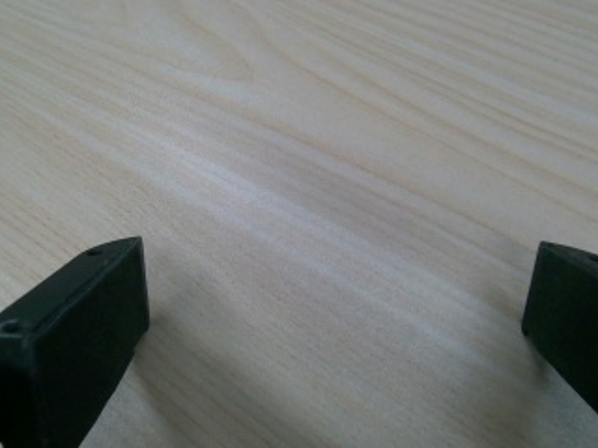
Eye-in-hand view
Prompt: Compute the depth of point (242, 150) in camera coordinates. Measure in cm. A rough figure will do. Write numbers in words.
Response: twelve centimetres

Prompt: I need to know which of point (363, 251) and point (86, 392) is farther from the camera.
Response: point (363, 251)

Prompt: Estimate the true distance between point (361, 208) and point (301, 111). Measure in cm. A rough figure will do. Write numbers in words.
Response: four centimetres

Prompt: Figure out whether point (301, 111) or point (150, 269) is nearer the camera.
Response: point (150, 269)

